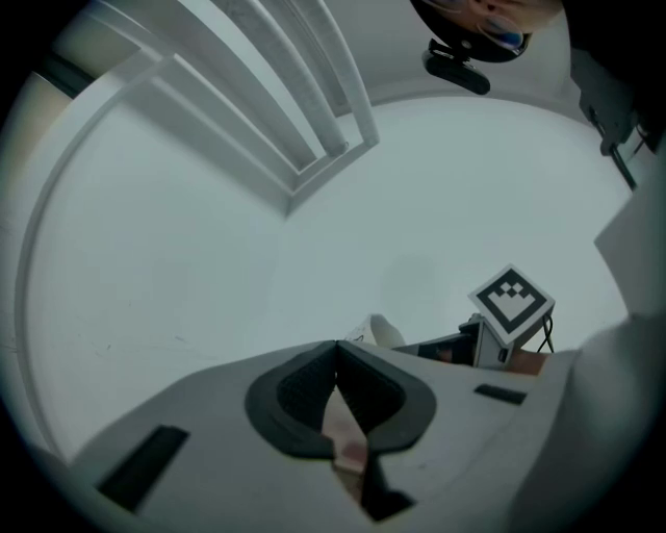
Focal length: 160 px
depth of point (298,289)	65.5 cm
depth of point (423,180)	53.3 cm
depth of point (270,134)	61.8 cm
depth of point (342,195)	67.0 cm
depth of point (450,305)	41.8 cm
